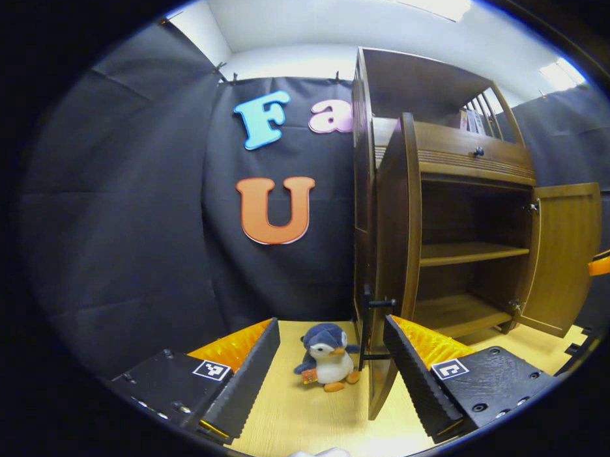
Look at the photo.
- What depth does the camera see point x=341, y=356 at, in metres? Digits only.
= 0.37
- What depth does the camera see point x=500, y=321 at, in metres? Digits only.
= 0.37
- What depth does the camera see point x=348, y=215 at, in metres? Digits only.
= 0.79
